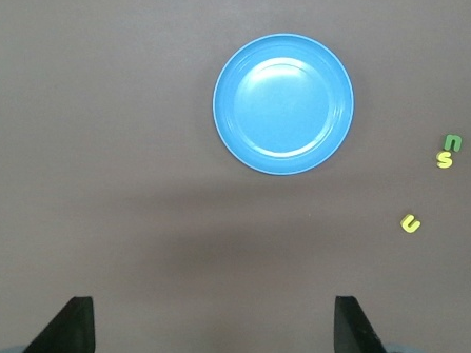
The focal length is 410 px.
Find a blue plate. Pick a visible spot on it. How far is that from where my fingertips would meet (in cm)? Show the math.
Where the fingertips would meet: at (215, 305), depth ≈ 16.4 cm
Blue plate: at (283, 104), depth ≈ 59.1 cm
Ahead = object depth - fingertip depth = 59.1 - 16.4 = 42.7 cm
Right of the fingertips ≈ 7.2 cm
Down from the fingertips ≈ -12.9 cm
Distance = √(ahead² + right² + down²) = √(42.7² + 7.2² + (-12.9)²) = 45.2 cm
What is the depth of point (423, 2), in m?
0.577
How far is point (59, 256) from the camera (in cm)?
63.0
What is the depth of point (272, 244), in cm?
63.0
